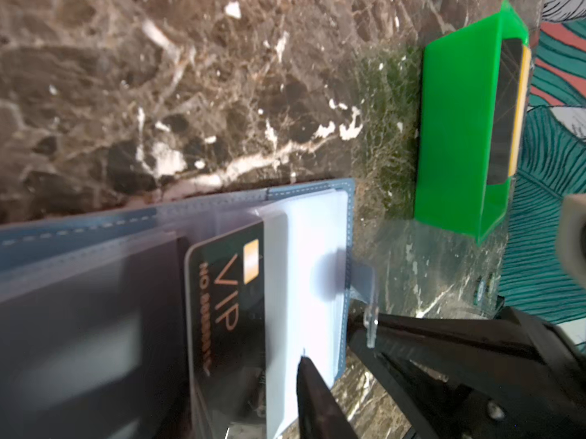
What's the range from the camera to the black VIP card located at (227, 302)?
About 0.083 m.
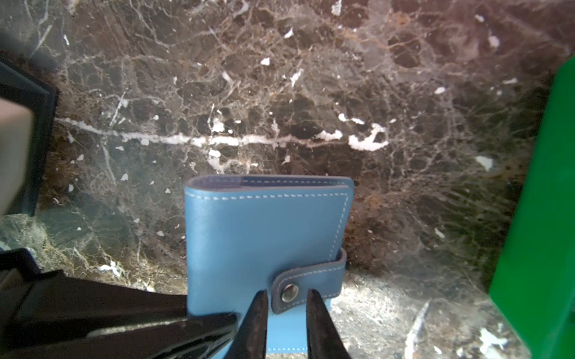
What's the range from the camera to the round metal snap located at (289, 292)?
About 0.101 m.
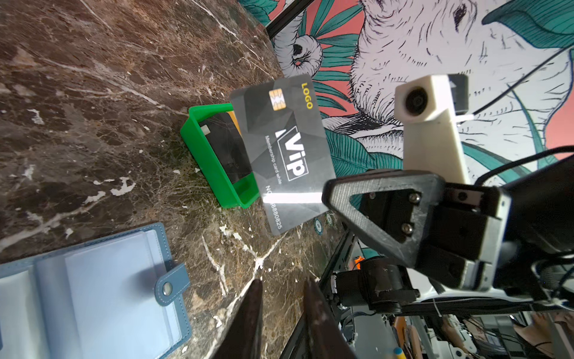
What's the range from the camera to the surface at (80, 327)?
About 0.135 m.
